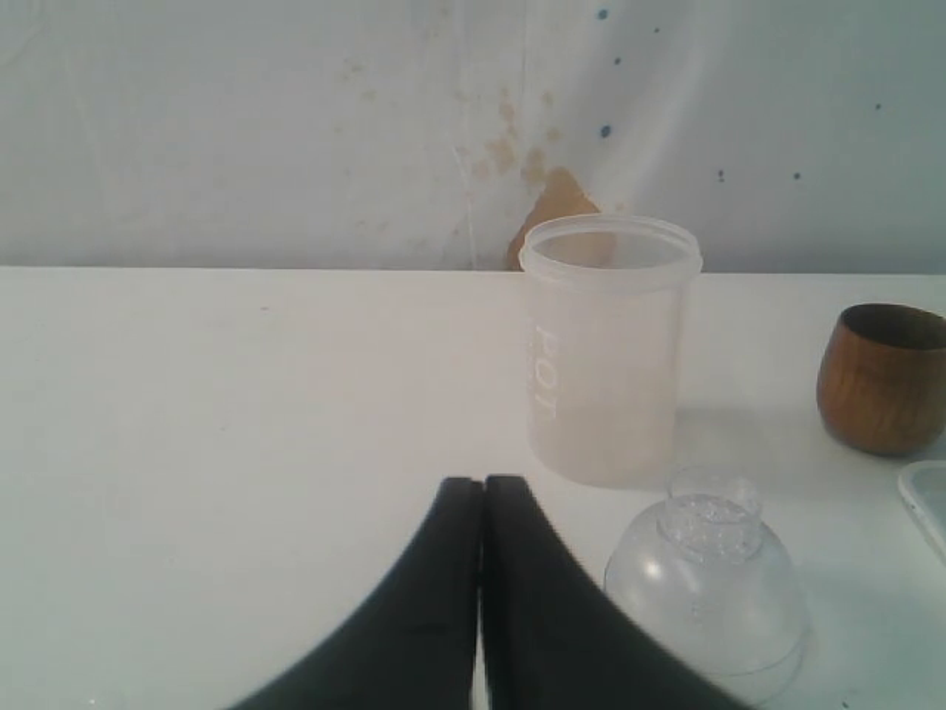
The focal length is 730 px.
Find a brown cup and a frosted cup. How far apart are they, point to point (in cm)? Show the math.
Brown cup: at (886, 379), depth ≈ 42.1 cm
Frosted cup: at (609, 367), depth ≈ 39.3 cm
Difference across the image ≈ 16.3 cm
Depth difference = 42.1 - 39.3 = 2.8 cm
Total distance = sqrt(difference across the image^2 + depth difference^2) = sqrt(16.3^2 + 2.8^2) = 16.5 cm
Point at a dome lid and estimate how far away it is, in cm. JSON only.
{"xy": [710, 580], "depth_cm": 30.1}
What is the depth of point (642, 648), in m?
0.07
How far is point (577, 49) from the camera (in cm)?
67.3
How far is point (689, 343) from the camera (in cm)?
59.3
